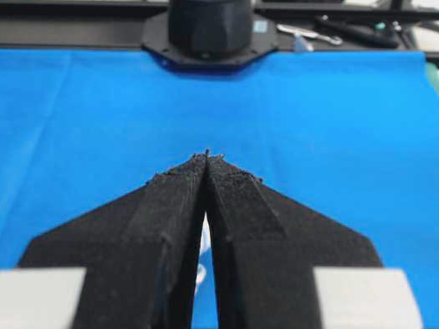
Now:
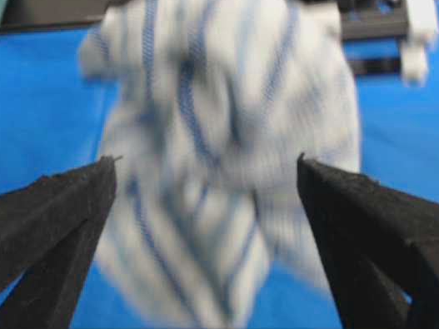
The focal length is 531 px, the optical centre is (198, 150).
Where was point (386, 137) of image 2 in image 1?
[297, 141]
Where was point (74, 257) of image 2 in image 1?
on the gripper
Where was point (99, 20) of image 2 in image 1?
[58, 46]
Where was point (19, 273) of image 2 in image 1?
on the gripper
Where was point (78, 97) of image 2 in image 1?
[33, 97]
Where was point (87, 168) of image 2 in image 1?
on the gripper
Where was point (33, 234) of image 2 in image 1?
on the gripper
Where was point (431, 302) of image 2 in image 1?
on the gripper
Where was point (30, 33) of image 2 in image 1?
out of view
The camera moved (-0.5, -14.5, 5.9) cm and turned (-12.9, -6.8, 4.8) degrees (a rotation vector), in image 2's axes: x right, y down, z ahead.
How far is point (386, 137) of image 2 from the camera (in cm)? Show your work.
In image 1: (297, 141)
Lens distortion: small
With the camera's turn undone = (297, 141) rotated by (12.9, 6.8, -4.8) degrees = (362, 5)
Disparity in y = 5 − 137 = -132 px
Pixels from centre = 5 − 150 = -145 px
Depth = (focal length × move down − pixels from centre × move ahead) ÷ disparity = (531 × (-14.5) − (-145) × 5.9) ÷ (-132) = (-7699.5 − (-855.5)) ÷ (-132) = -6844 ÷ (-132) = 51.8 cm
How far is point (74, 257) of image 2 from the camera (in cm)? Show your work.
In image 1: it moves with the camera, so can't triangulate
Depth by eye ≈ 13.5 cm
